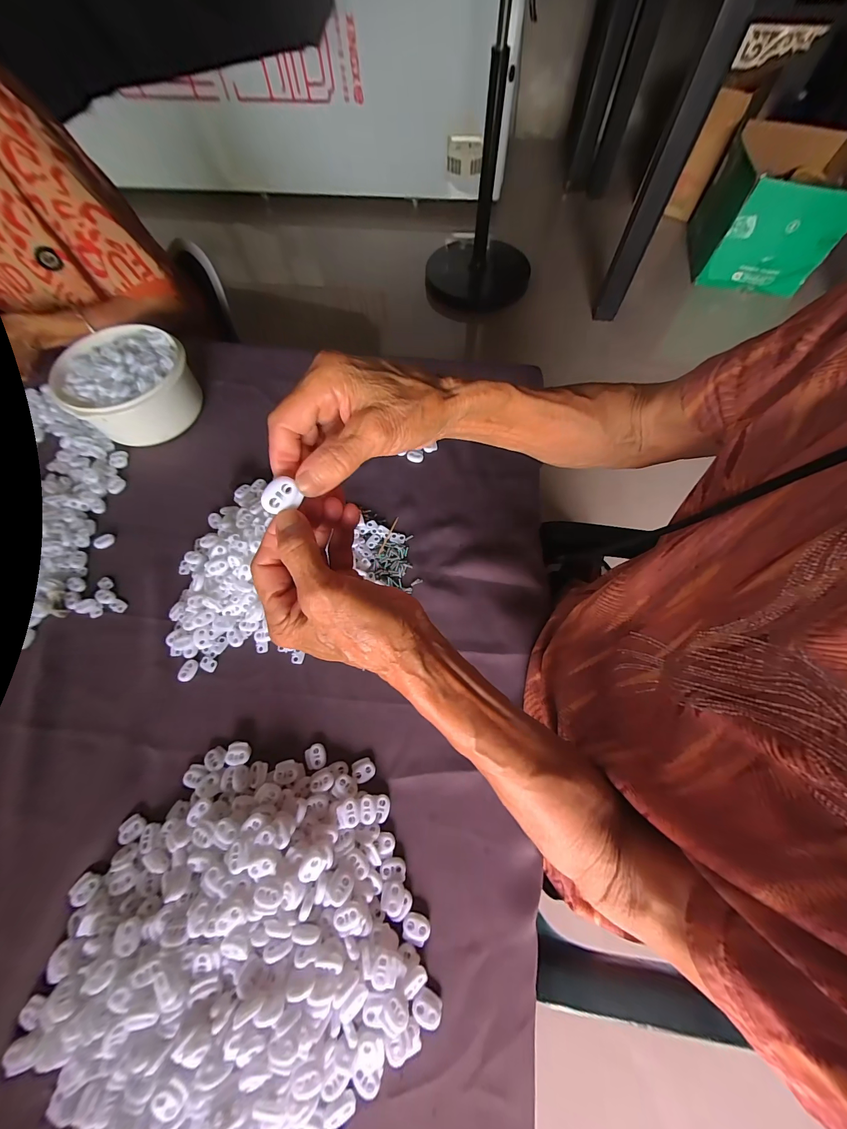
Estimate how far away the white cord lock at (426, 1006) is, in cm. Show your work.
Endpoints: (426, 987), (426, 1030)
Actual size ≈ 3.3 cm
Size in pixels = 1030 - 987 = 43 px
Focal length ≈ 360 px
Distance = focal length · actual size / size in pixels = 360 · 3.3 / 43 = 27.6 cm
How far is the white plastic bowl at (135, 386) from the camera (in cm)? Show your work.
Endpoints: (48, 386), (200, 386)
Actual size ≈ 21.1 cm
Size in pixels = 200 - 48 = 152 px
Distance = focal length · actual size / size in pixels = 360 · 21.1 / 152 = 50.0 cm
